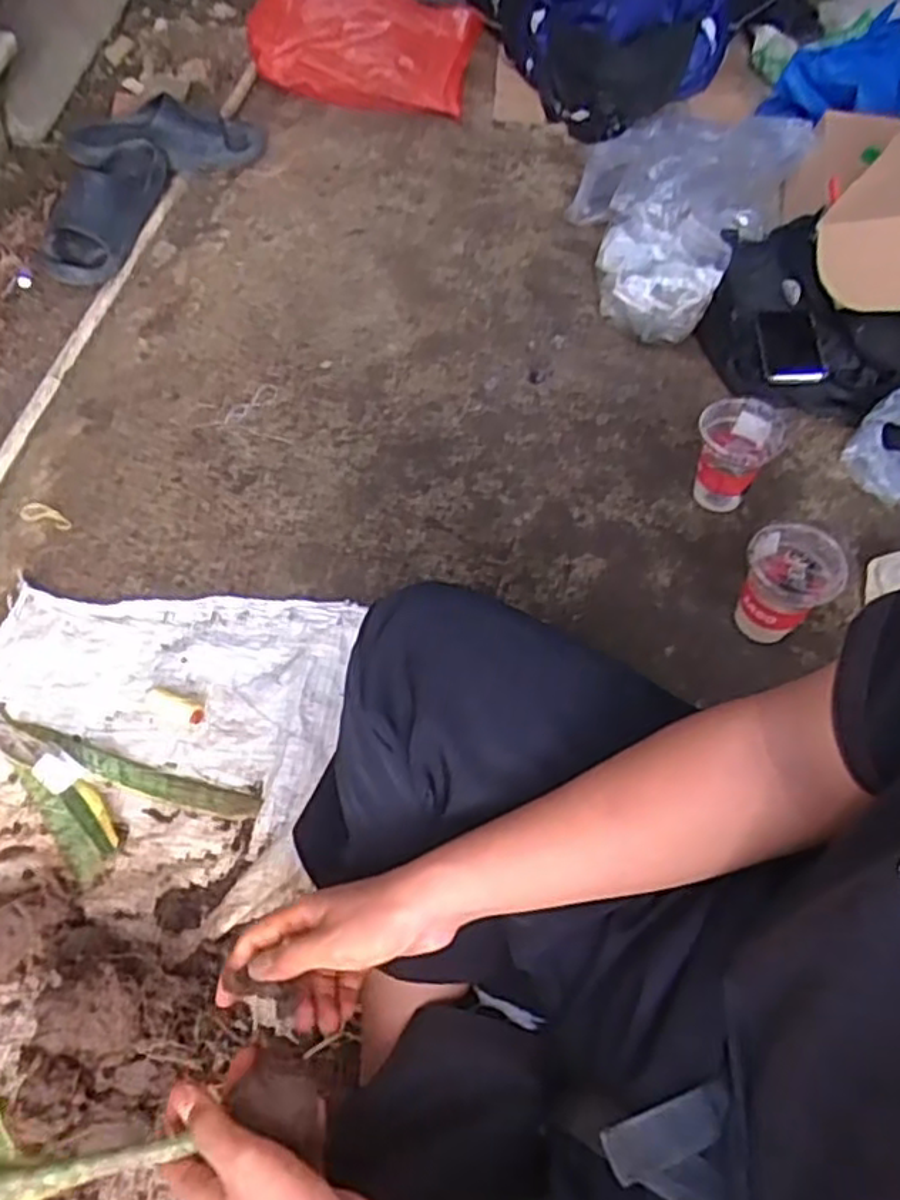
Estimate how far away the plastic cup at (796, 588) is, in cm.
85.2
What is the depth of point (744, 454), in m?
0.923
